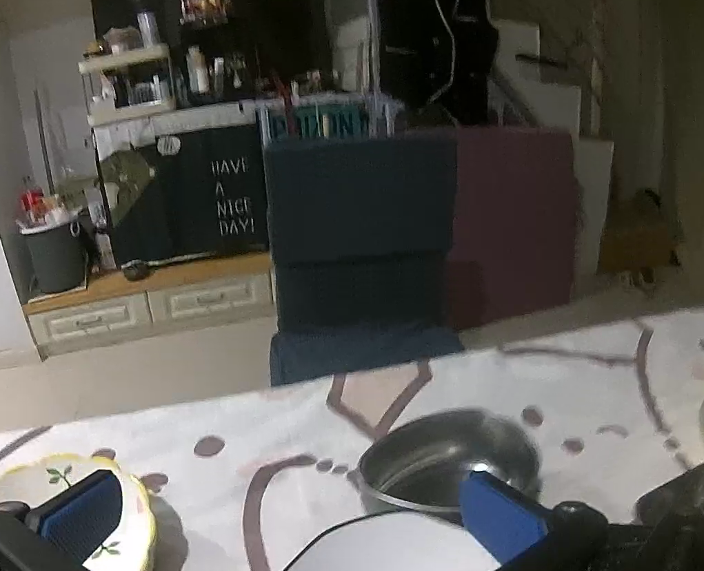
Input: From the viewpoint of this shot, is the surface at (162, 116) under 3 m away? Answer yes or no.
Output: yes
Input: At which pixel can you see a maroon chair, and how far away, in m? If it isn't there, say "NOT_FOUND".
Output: (514, 218), 1.9 m
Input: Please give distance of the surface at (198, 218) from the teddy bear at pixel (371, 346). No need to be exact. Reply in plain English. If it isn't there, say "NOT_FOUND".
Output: NOT_FOUND
